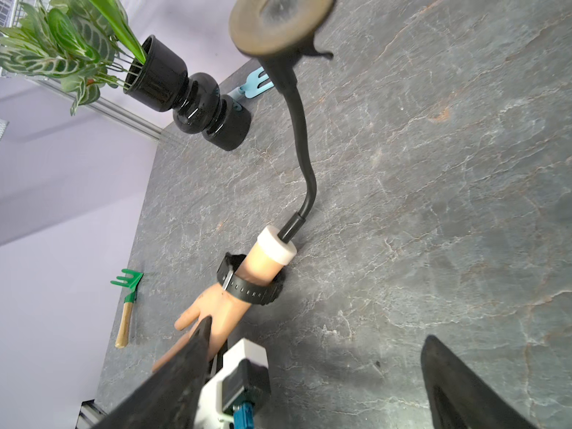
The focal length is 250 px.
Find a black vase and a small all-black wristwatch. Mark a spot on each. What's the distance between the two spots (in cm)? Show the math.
Black vase: pixel (160, 84), depth ≈ 37.1 cm
Small all-black wristwatch: pixel (245, 290), depth ≈ 26.4 cm
Gap in the image plane ≈ 30.4 cm
Depth gap = 37.1 - 26.4 = 10.7 cm
Distance = sqrt(gap in the image plane^2 + depth gap^2) = sqrt(30.4^2 + 10.7^2) = 32.2 cm
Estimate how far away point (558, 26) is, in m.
0.22
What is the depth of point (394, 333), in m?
0.23
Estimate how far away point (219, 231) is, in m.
0.45
